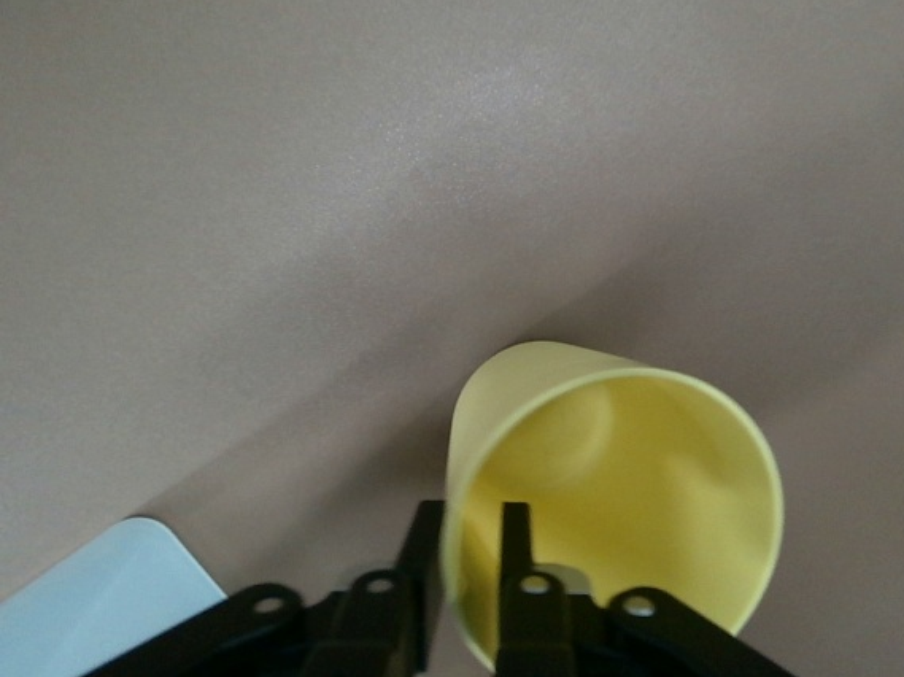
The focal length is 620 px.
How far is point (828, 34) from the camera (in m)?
0.208
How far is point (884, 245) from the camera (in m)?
0.221
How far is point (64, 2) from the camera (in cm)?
19.2
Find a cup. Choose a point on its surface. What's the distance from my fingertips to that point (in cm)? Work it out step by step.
Where the fingertips would meet: pixel (474, 538), depth ≈ 16.4 cm
Cup: pixel (647, 480), depth ≈ 18.5 cm
Forward = object depth − fingertip depth = 18.5 − 16.4 = 2.1 cm
Right of the fingertips ≈ 5.1 cm
Down from the fingertips ≈ -0.9 cm
Total distance = √(forward² + right² + down²) = √(2.1² + 5.1² + (-0.9)²) = 5.6 cm
